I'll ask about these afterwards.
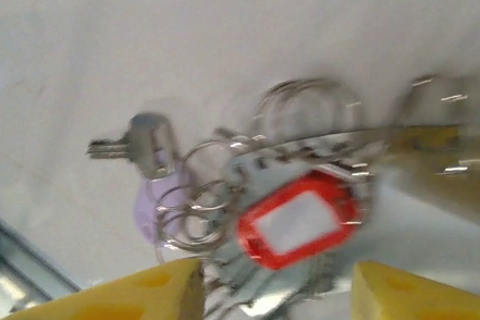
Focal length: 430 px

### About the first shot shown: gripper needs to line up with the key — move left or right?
left

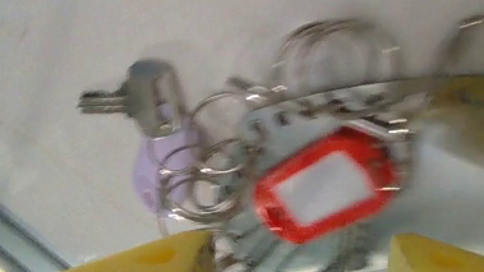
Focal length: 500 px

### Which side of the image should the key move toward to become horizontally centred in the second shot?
right

